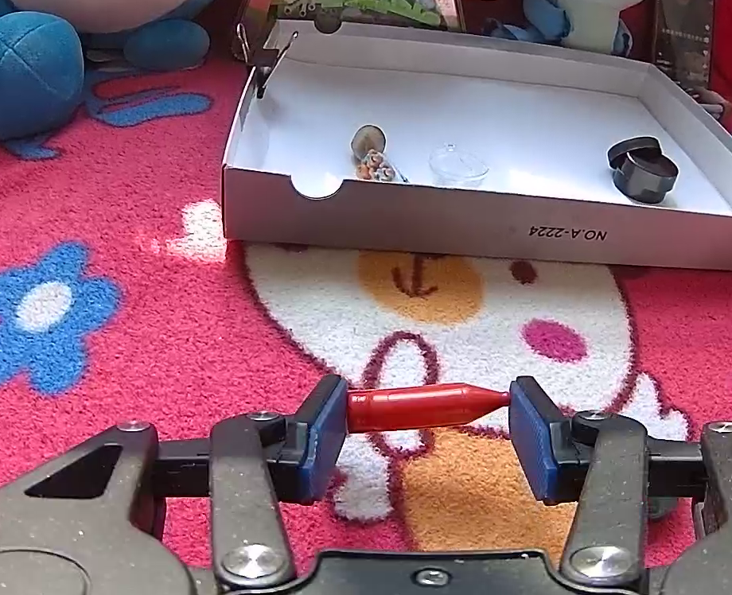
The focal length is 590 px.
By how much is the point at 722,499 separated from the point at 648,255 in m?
0.21

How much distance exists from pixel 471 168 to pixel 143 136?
18.2 cm

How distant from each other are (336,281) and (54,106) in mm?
198

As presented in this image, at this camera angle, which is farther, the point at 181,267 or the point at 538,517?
the point at 181,267

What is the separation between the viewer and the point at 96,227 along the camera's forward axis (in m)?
0.24

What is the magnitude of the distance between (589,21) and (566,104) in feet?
0.27

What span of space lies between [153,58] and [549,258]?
0.997ft

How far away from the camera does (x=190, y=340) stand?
20.7cm

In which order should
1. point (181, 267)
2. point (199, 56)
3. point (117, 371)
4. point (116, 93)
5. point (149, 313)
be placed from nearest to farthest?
point (117, 371), point (149, 313), point (181, 267), point (116, 93), point (199, 56)

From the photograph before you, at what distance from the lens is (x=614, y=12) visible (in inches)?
16.21

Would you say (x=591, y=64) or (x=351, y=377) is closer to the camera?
(x=351, y=377)

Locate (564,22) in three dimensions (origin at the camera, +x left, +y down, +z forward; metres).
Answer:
(-0.150, -0.210, 0.403)

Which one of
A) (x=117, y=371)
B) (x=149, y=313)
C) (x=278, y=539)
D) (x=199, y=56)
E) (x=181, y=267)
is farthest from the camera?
(x=199, y=56)

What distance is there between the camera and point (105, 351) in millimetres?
198

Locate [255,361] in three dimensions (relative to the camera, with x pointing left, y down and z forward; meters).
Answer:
(0.038, 0.022, 0.204)

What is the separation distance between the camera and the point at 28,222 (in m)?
0.24

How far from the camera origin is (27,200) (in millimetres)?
254

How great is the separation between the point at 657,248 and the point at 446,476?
15.9 centimetres

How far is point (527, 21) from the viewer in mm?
429

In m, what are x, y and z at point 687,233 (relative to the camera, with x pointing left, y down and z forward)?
(-0.152, -0.029, 0.252)

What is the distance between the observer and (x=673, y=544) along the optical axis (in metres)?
0.16

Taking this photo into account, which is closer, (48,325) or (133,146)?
(48,325)

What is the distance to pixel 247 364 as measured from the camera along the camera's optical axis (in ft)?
0.66
